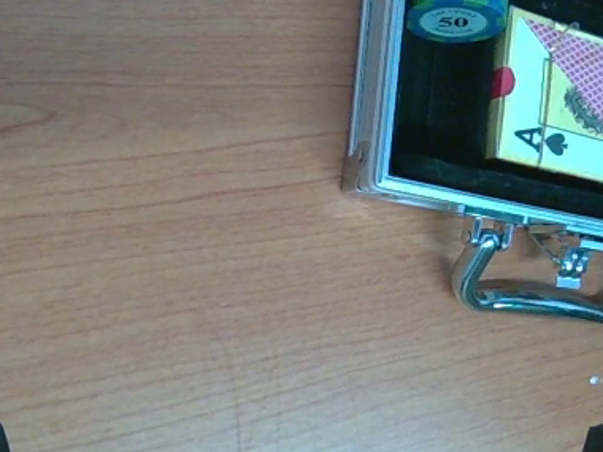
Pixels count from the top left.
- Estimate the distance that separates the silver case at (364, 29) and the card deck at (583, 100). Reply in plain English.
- The vector from the silver case at (364, 29) to the card deck at (583, 100) has a length of 9.9 centimetres.
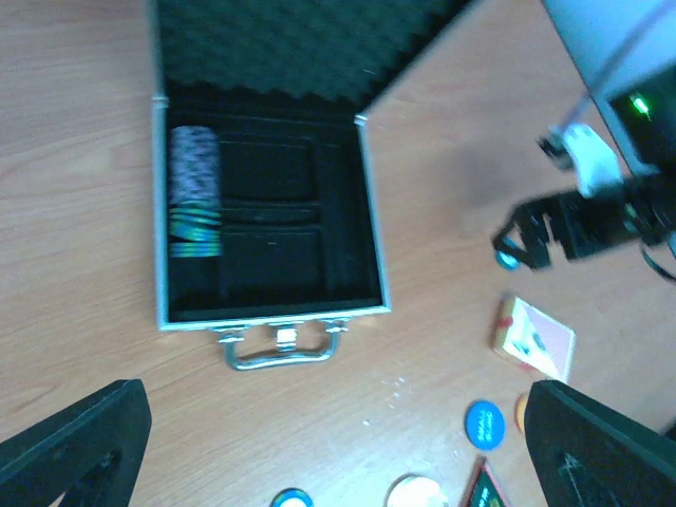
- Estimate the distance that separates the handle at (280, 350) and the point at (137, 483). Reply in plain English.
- The vector from the handle at (280, 350) to the point at (137, 483) has a length of 15.0 centimetres.
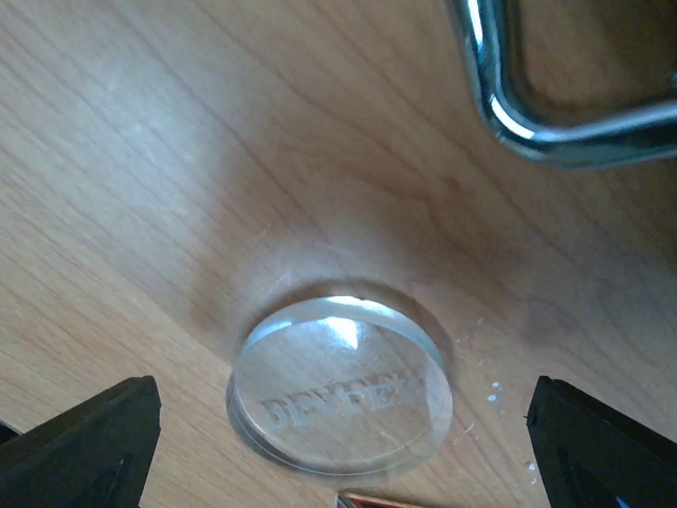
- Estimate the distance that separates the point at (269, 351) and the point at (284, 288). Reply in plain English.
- The vector from the point at (269, 351) to the point at (284, 288) has a length of 2.0 centimetres.
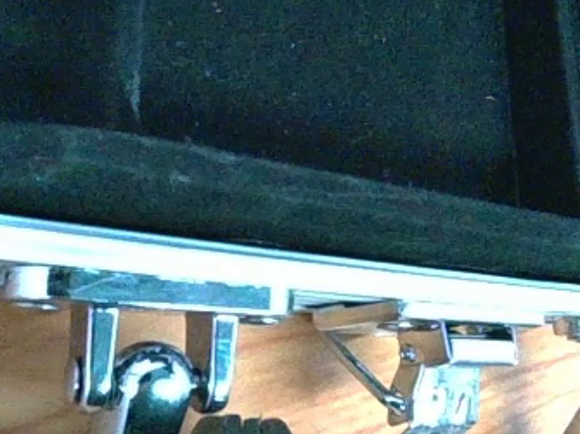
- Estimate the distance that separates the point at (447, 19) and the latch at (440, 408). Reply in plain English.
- The vector from the point at (447, 19) to the latch at (440, 408) has a length of 8.3 centimetres.
